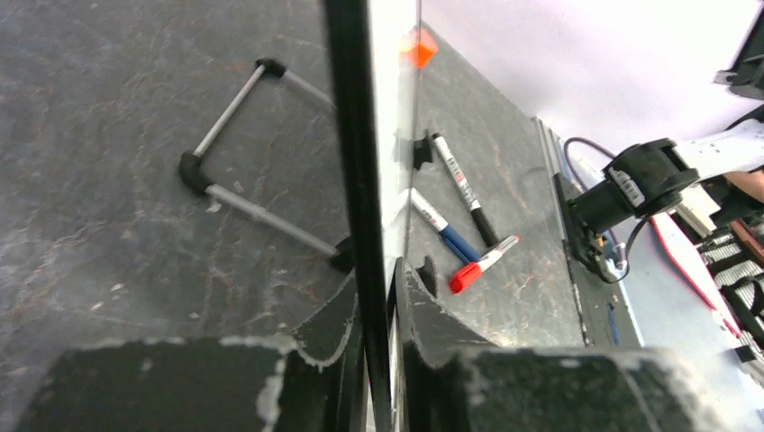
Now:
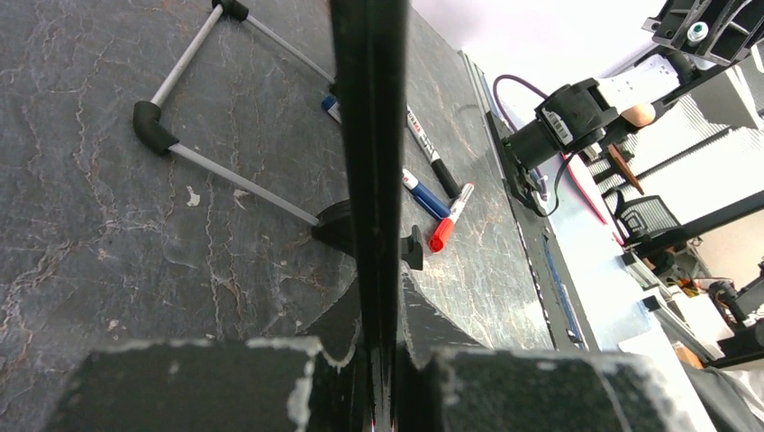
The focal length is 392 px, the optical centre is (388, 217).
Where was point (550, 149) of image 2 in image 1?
[621, 212]
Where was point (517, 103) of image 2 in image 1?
[597, 169]
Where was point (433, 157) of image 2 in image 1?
[473, 205]
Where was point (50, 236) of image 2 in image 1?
[93, 214]
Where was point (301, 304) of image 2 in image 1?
[290, 309]
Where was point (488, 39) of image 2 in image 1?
[563, 105]
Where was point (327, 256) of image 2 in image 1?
[329, 274]
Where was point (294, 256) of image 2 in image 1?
[295, 268]
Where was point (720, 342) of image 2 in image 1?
out of view
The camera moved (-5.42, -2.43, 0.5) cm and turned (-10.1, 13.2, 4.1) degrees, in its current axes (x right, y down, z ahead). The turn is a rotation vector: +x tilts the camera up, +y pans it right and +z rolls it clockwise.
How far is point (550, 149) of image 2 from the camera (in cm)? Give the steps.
Same point in image 1: (621, 212)
Lens distortion: small
Without the rotation = (621, 212) rotated by (10.1, -13.2, -4.1) degrees = (512, 133)
Disparity in x = 512 - 550 = -38 px
Pixels from centre = 512 - 388 = 124 px
Depth = (focal length · move right - pixels from centre · move ahead) / disparity = (392 · (-5.42) - 124 · 0.5) / (-38) = (-2124.64 - 62) / (-38) = -2186.64 / (-38) = 57.5 cm
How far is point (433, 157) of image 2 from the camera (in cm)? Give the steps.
Same point in image 1: (473, 205)
Lens distortion: small
Without the rotation = (473, 205) rotated by (10.1, -13.2, -4.1) degrees = (379, 133)
Disparity in x = 379 - 433 = -54 px
Pixels from centre = 379 - 388 = -9 px
Depth = (focal length · move right - pixels from centre · move ahead) / disparity = (392 · (-5.42) - (-9) · 0.5) / (-54) = (-2124.64 - (-4.5)) / (-54) = -2120.14 / (-54) = 39.3 cm
